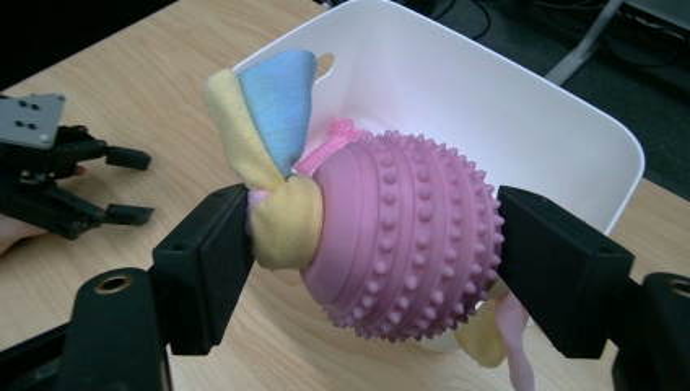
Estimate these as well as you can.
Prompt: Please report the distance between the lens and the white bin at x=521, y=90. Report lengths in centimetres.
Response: 27.4 centimetres.

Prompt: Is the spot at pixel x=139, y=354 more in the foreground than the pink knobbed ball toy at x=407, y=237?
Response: Yes.

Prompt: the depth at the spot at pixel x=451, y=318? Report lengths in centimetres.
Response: 8.8 centimetres.

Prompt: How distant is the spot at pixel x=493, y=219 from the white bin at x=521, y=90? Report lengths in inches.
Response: 9.1 inches.

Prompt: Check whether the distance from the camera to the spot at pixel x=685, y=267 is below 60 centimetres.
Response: Yes.

